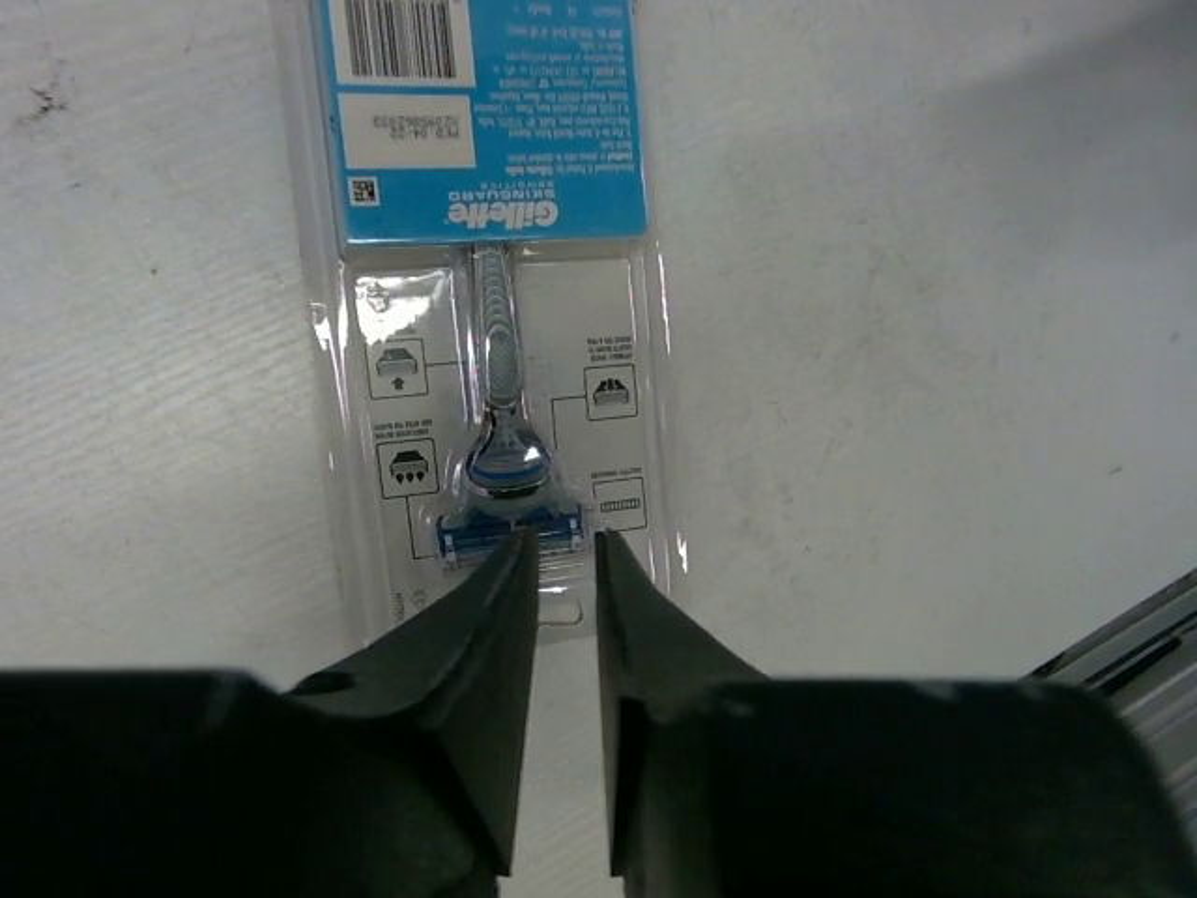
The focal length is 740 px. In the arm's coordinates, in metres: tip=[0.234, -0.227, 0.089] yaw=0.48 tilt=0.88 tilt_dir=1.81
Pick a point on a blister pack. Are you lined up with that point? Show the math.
Blister pack: pixel (479, 251)
Spot straight below the gripper: (520, 510)
Offset right in the picture ≈ -0.014 m
Offset up in the picture ≈ 0.069 m
Picture right, in the arm's axes = (cos(yaw), sin(yaw)) = (cos(0.48), sin(0.48)) = (0.887, 0.462)
Picture up, in the arm's axes = (-sin(yaw), cos(yaw)) = (-0.462, 0.887)
Move = offset right × picture right + offset up × picture up = -0.014 × (0.887, 0.462) + 0.069 × (-0.462, 0.887) = (-0.044, 0.055) m
Target = tip + move = (0.234, -0.227) + (-0.044, 0.055) = (0.190, -0.172) m
Length of the move = √((-0.044)² + 0.055²) = 0.070 m
Lined up (within 0.02 m)? 0.070 ≥ 0.02, so no
